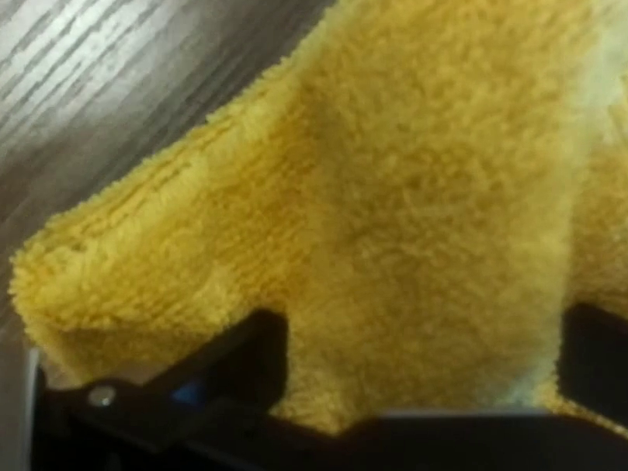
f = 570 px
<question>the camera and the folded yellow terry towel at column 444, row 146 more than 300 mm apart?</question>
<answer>no</answer>
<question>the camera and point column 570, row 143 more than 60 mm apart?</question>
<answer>yes</answer>
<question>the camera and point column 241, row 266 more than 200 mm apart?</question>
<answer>no</answer>
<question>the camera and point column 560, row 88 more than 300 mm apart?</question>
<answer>no</answer>
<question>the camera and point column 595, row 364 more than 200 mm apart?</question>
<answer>no</answer>
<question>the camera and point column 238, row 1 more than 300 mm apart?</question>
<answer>no</answer>
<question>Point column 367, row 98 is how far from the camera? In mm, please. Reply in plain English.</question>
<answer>Point column 367, row 98 has a depth from the camera of 122 mm.</answer>
